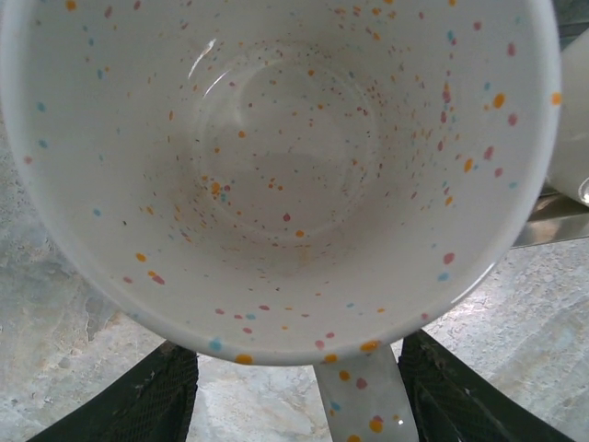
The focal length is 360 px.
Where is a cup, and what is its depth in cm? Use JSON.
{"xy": [285, 180], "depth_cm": 14.4}
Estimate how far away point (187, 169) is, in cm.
12.9
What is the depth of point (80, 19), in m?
0.062
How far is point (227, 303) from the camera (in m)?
0.073
